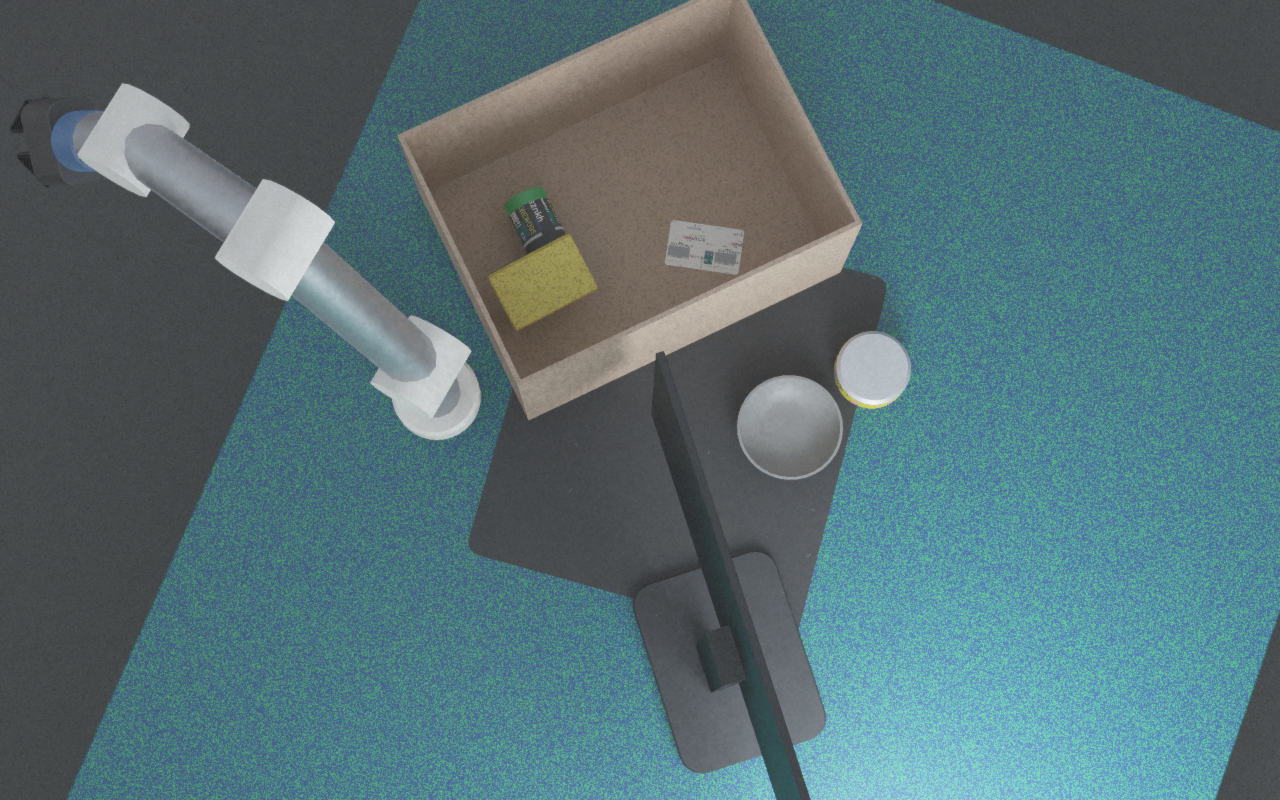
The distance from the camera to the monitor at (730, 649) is 6 feet.
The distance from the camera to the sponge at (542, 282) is 7 feet.
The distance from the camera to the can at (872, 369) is 7 feet.
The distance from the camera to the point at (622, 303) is 7 feet.
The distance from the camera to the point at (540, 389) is 7 feet.
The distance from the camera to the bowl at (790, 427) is 7 feet.
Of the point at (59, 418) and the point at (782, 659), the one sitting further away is the point at (59, 418).
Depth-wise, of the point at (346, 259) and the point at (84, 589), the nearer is the point at (346, 259).
